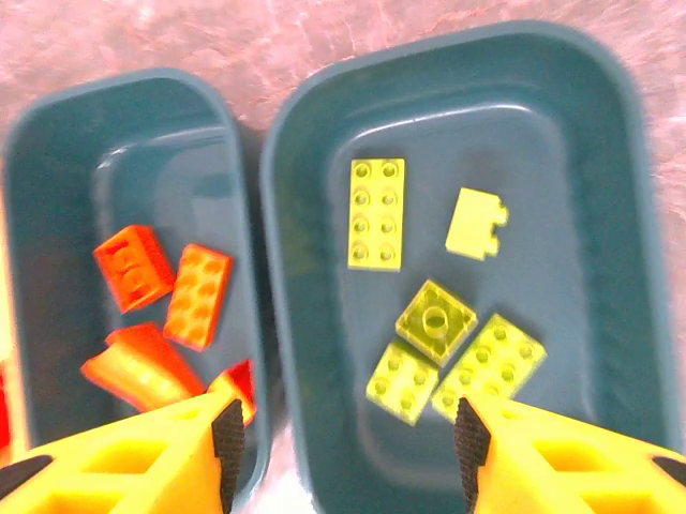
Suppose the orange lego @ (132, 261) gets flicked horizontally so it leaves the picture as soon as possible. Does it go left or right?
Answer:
left
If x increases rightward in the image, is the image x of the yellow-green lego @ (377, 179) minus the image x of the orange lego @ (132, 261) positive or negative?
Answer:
positive
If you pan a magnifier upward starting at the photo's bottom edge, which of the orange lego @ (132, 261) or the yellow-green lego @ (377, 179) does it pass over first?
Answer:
the orange lego
